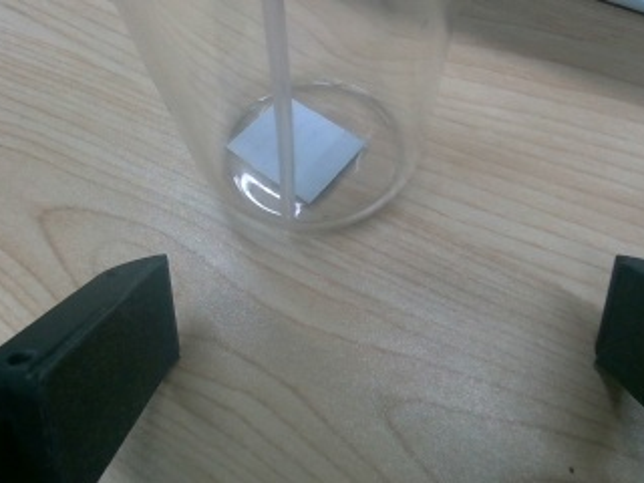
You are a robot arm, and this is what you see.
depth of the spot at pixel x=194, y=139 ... 127 mm
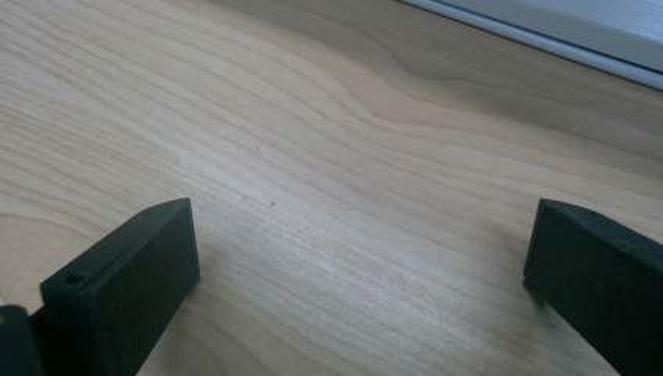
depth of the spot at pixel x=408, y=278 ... 97 mm
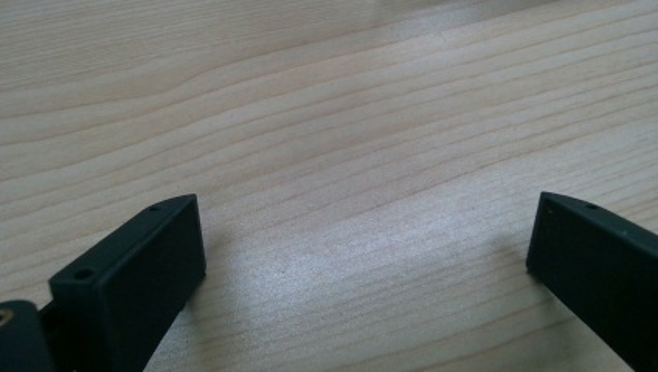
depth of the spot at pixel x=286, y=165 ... 120 mm
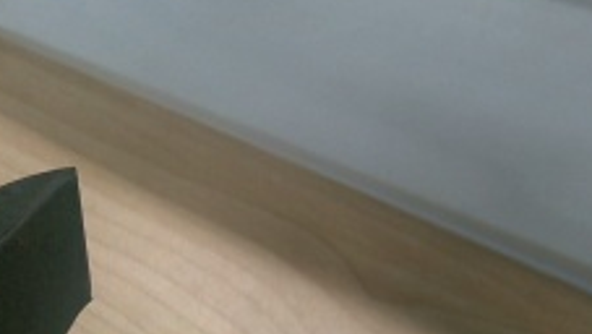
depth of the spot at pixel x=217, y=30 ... 267 mm
